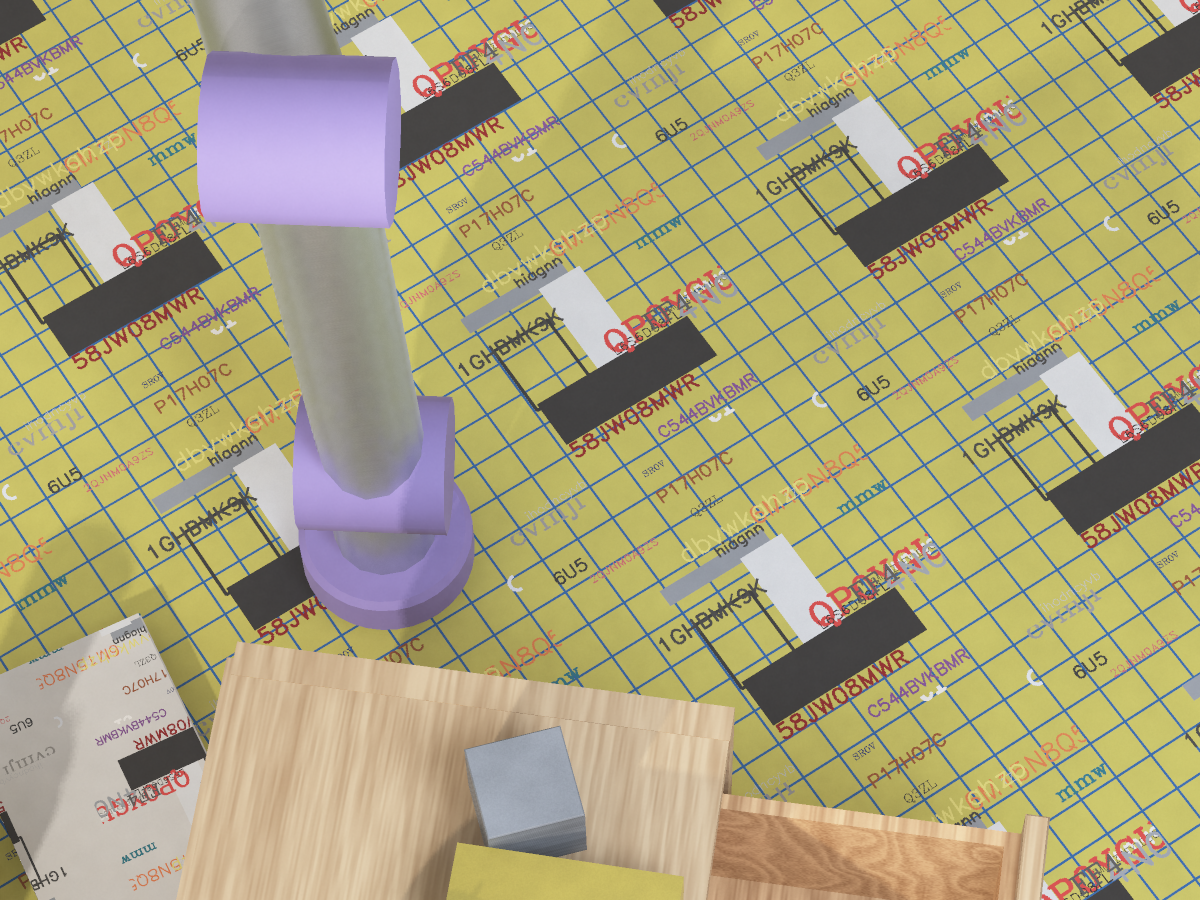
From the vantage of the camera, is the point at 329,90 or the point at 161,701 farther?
the point at 161,701

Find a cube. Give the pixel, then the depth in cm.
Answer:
[527, 794], 185.0 cm

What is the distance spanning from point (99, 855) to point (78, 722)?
0.272ft

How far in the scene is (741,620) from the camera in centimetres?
227.5

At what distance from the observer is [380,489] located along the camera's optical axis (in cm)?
214.4

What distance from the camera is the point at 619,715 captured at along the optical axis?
6.292ft

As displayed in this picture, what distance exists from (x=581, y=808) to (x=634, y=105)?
70.2 centimetres

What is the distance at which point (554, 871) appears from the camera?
1843 millimetres

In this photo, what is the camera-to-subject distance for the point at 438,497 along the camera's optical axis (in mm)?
2154

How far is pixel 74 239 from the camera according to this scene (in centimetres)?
239.6

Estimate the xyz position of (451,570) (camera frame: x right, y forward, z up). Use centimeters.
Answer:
(-8.6, 225.4, -7.0)

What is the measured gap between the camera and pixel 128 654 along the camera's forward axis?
2.251 metres

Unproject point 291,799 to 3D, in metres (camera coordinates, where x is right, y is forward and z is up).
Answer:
(-0.151, 1.901, -0.171)

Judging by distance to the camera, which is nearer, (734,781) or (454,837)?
(454,837)

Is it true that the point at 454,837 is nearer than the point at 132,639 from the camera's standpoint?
Yes

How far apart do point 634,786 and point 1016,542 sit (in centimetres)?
46.8

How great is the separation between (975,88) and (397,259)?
379 mm

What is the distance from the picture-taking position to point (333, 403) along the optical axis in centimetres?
201.6
